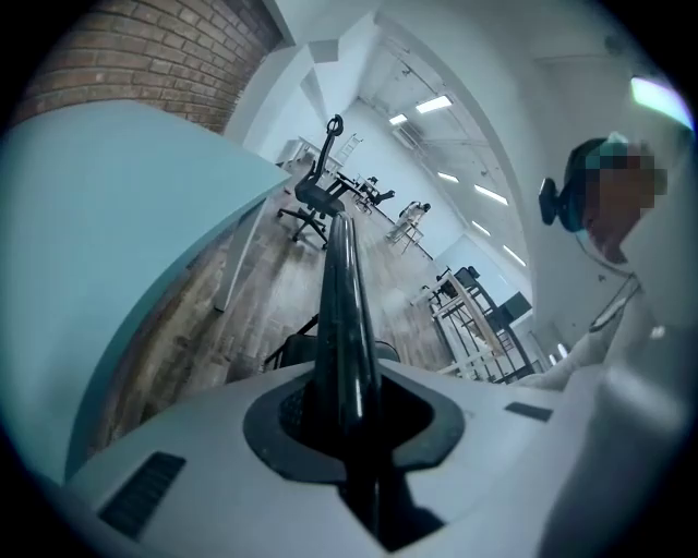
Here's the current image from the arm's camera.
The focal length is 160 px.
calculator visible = No.
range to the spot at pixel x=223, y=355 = 0.63 m.
